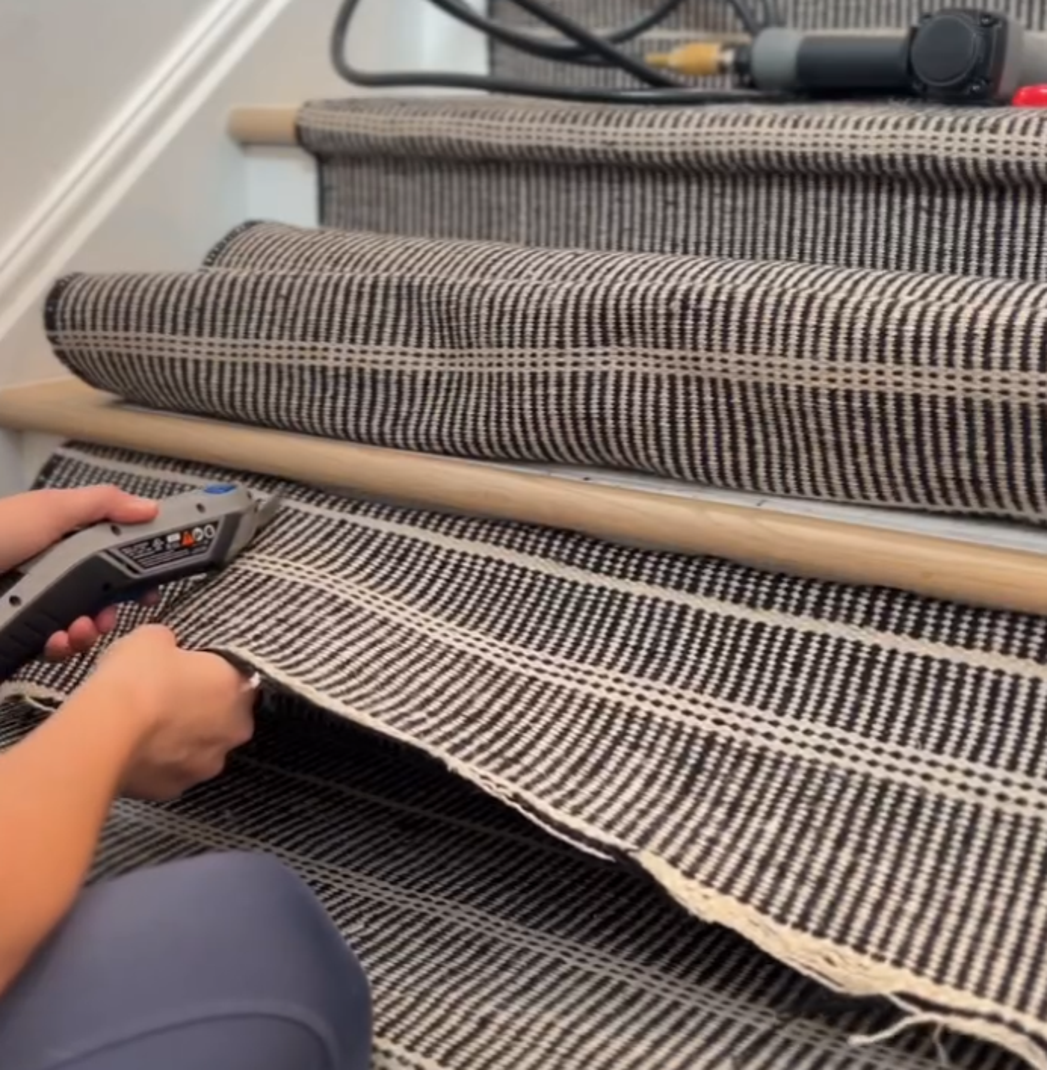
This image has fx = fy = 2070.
Query: Could you estimate how far the gray tool body at pixel <902, 59> is from the camera? Measure in m.
Result: Maybe 1.69 meters.
Query: what length is the gray tool body at pixel <902, 59>
Measure in m.
Result: 0.25 meters end to end.
